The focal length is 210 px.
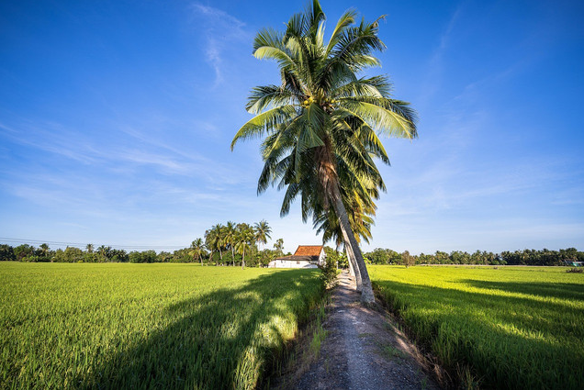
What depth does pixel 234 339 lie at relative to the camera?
367 centimetres

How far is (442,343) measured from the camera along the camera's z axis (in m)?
3.64

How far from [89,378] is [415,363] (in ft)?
15.3

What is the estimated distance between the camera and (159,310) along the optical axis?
222 inches

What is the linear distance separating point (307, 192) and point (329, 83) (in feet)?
17.0

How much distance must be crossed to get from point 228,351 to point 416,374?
2.99 m

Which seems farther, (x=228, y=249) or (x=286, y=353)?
(x=228, y=249)

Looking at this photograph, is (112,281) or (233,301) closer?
(233,301)

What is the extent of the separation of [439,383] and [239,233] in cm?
5018

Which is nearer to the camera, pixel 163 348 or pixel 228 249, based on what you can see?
pixel 163 348

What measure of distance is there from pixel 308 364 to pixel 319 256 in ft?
164

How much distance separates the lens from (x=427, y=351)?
4397 mm

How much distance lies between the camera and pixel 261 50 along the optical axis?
22.9ft

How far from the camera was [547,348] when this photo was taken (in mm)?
3028

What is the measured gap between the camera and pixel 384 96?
7.57 metres

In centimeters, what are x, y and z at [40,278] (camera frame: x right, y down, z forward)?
(-1454, 483, 1191)

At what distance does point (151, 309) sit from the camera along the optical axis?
5737mm

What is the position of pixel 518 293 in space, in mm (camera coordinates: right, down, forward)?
(10751, 4652, 9741)

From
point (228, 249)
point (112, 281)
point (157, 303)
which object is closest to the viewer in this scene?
point (157, 303)

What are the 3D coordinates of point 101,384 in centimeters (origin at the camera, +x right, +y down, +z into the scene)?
(-203, 202, 220)

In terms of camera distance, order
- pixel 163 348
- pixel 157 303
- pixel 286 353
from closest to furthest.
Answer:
pixel 163 348 → pixel 286 353 → pixel 157 303

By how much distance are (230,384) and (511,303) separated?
30.5 feet

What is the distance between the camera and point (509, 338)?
3479 millimetres
